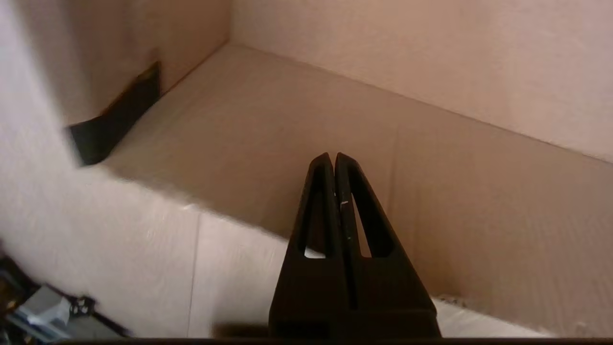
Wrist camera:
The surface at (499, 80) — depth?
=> Approx. 7.0 inches
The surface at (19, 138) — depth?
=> Approx. 12.7 inches
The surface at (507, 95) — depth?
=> Approx. 7.2 inches
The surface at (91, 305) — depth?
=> Approx. 25.6 inches
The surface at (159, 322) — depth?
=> Approx. 24.0 inches
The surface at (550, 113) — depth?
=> Approx. 7.4 inches
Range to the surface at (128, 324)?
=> Approx. 26.7 inches
